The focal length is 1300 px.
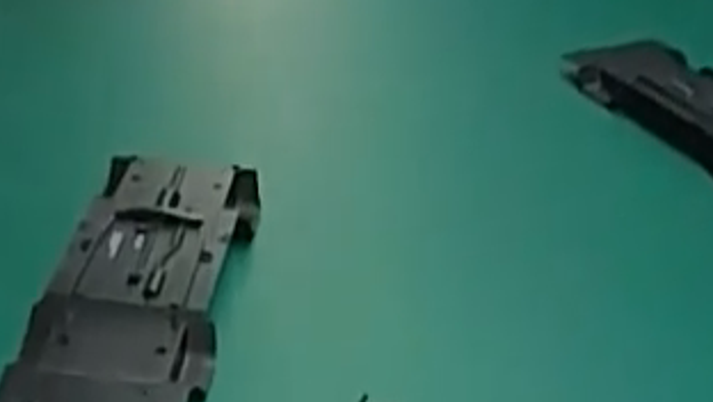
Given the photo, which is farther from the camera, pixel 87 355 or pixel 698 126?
pixel 698 126

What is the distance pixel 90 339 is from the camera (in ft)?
1.686

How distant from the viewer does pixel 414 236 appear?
1699 mm

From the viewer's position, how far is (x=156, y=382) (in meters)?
0.499

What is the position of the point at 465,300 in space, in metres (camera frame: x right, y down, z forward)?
(0.136, 0.125, 1.651)

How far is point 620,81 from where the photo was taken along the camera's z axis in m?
0.786

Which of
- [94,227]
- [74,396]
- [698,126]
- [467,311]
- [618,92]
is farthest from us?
[467,311]

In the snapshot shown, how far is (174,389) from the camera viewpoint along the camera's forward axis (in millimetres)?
493

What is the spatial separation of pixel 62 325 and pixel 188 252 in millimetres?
70

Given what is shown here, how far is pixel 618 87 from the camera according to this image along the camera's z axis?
0.781 m

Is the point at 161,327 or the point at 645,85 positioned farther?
the point at 645,85

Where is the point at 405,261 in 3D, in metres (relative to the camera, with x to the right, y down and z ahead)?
(0.063, 0.078, 1.690)

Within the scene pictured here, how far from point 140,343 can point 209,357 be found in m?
0.029

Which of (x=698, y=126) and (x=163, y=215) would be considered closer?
(x=163, y=215)

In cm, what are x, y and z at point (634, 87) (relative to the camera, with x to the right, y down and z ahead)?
(16.6, -6.8, 79.1)

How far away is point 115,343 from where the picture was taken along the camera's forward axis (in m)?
0.513

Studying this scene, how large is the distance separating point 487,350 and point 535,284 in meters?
0.104

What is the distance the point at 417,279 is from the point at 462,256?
0.075 meters

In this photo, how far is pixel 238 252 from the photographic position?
60.0cm

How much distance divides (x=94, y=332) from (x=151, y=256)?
0.053 metres

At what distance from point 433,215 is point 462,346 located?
0.553ft

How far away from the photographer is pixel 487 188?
5.375ft

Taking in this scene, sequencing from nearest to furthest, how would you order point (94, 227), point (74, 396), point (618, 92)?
point (74, 396)
point (94, 227)
point (618, 92)
